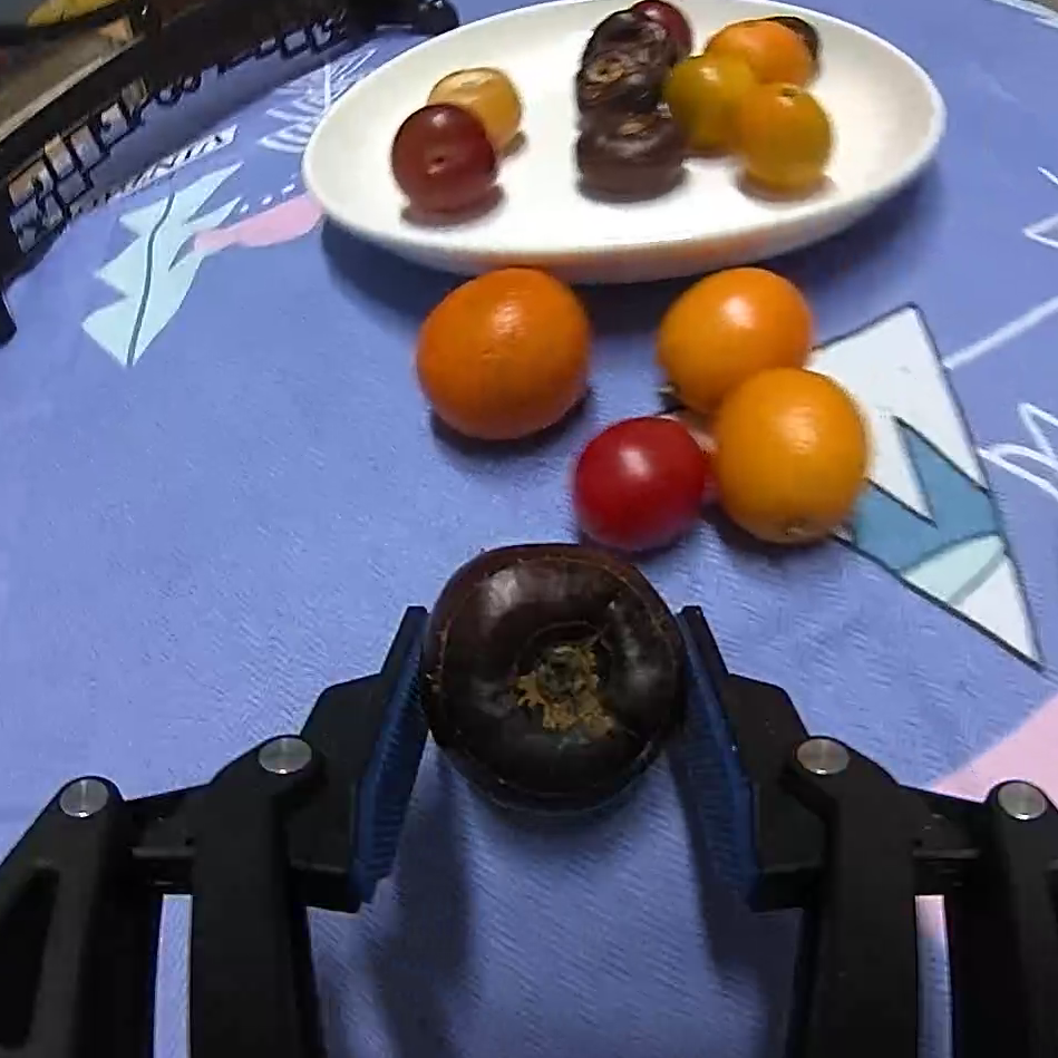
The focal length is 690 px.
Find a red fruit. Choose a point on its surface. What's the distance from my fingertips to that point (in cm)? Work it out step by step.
Where the fingertips would meet: at (550, 636), depth ≈ 13.1 cm
Red fruit: at (644, 472), depth ≈ 13.9 cm
Forward = object depth − fingertip depth = 13.9 − 13.1 = 0.8 cm
Right of the fingertips ≈ 1.9 cm
Down from the fingertips ≈ -3.2 cm
Straight-line distance = √(forward² + right² + down²) = √(0.8² + 1.9² + (-3.2)²) = 3.8 cm
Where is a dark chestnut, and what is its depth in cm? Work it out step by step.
Location: (551, 652)
Opposite edges: (426, 673), (683, 681)
Size in the image = √((683 − 426)² + (681 − 673)²) = 257 px
Physical size ≈ 3.9 cm
Distance from the camera = focal length × physical size ÷ size in the image = 690 × 3.9 ÷ 257 = 10.5 cm
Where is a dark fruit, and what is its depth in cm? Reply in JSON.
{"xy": [631, 154], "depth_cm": 21.5}
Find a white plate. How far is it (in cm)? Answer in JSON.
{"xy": [885, 109], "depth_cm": 22.9}
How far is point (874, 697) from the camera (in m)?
0.121
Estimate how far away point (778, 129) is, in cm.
19.4
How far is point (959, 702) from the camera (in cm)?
11.6
